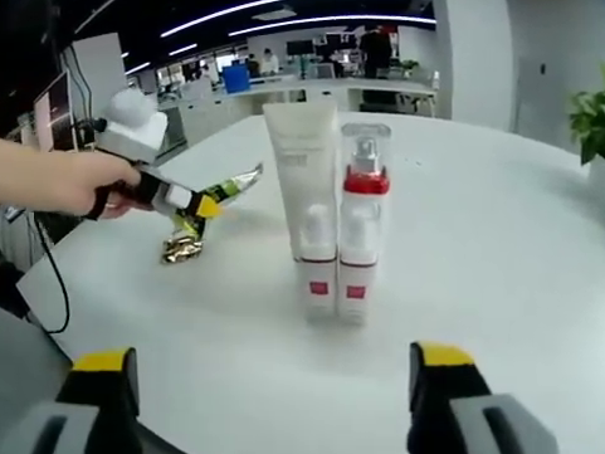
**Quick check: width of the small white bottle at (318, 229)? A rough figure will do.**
0.03 meters

